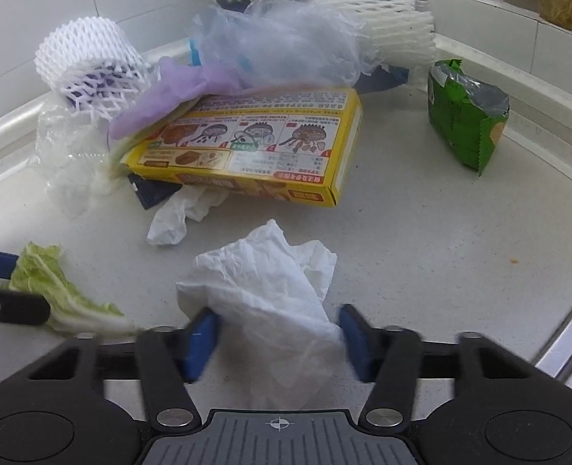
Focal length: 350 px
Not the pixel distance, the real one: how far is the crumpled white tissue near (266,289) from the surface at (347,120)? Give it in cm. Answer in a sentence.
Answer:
It comes to 11.8 centimetres.
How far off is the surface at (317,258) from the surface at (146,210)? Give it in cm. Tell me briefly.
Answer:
About 15.8 centimetres, straight-line.
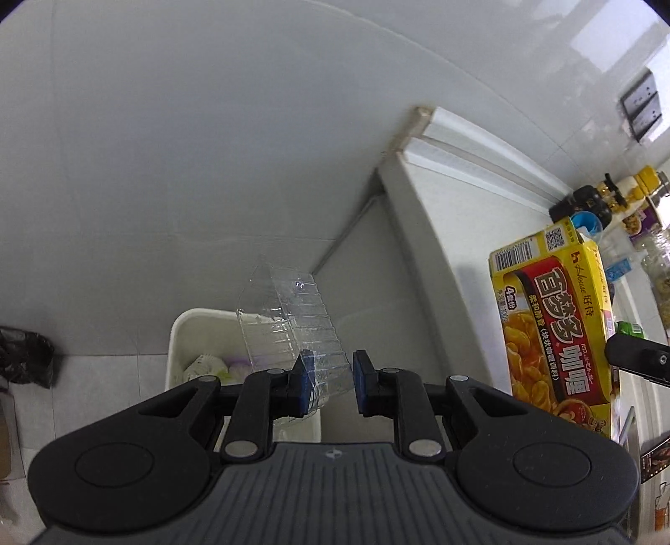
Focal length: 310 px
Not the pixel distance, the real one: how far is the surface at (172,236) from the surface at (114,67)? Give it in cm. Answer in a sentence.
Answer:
It comes to 21.1 centimetres.
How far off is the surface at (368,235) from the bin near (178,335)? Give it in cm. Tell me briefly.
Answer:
About 27.6 centimetres, straight-line.
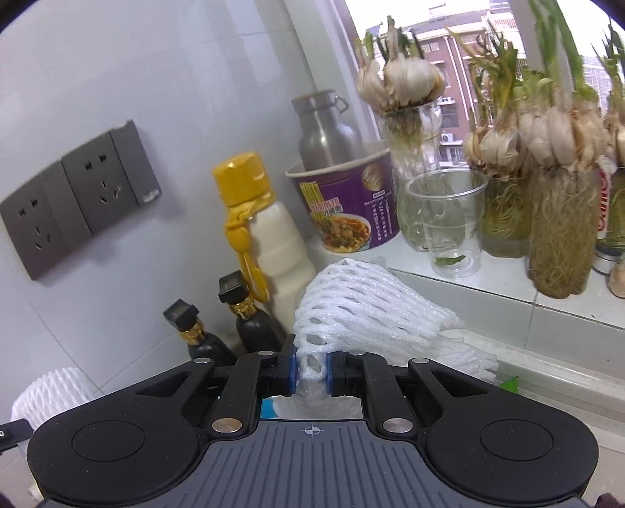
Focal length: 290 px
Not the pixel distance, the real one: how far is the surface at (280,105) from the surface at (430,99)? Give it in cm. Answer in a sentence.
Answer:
It comes to 20.0 centimetres.
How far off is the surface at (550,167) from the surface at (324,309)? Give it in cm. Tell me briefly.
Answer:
About 16.9 centimetres, straight-line.
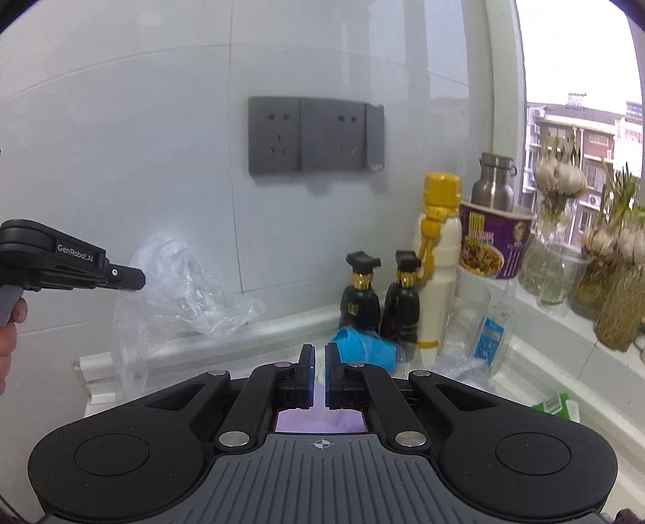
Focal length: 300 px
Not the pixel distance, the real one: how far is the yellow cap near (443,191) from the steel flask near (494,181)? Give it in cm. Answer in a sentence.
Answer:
It comes to 12.4 centimetres.
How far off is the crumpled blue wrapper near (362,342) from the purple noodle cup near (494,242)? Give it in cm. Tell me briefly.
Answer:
About 23.6 centimetres, straight-line.
